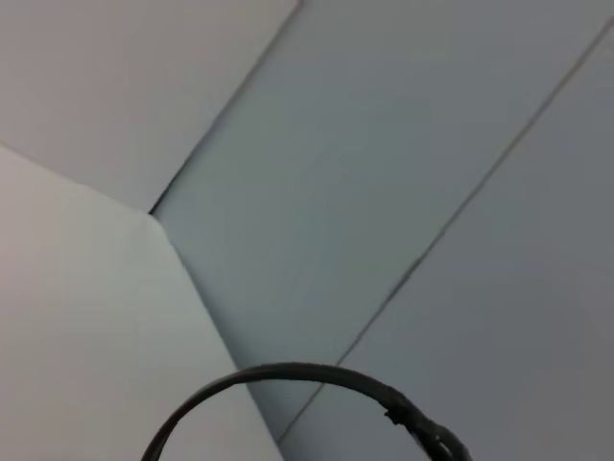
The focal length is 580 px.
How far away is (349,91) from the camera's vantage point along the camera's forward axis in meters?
0.613

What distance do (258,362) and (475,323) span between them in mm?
237

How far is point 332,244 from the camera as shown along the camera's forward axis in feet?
1.853

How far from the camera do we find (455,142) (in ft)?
1.663

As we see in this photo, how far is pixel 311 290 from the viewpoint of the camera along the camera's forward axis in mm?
565

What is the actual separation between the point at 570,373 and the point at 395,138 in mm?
265

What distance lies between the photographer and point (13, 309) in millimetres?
428

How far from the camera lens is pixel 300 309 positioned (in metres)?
0.567

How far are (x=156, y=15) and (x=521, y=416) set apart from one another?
1.790 ft

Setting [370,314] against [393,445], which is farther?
[370,314]

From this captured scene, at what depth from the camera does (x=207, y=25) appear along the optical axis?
2.240ft

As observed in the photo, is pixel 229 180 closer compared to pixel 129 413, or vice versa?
pixel 129 413

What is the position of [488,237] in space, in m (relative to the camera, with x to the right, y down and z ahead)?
(0.137, 0.004, 0.456)

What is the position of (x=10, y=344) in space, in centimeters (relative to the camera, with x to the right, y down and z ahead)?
(-20.3, 7.5, 39.4)

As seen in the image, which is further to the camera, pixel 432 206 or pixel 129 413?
pixel 432 206

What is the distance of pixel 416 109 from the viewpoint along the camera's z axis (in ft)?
1.790

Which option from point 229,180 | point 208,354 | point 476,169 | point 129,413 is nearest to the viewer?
point 129,413

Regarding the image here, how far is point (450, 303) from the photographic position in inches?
18.10

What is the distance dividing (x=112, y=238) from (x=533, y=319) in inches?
17.42

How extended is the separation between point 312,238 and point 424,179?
0.436 ft

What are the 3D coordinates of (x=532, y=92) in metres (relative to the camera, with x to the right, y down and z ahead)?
(0.176, -0.112, 0.471)

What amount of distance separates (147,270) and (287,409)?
21.7 centimetres

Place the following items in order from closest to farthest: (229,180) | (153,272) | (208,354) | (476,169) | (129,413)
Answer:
(129,413), (476,169), (208,354), (153,272), (229,180)
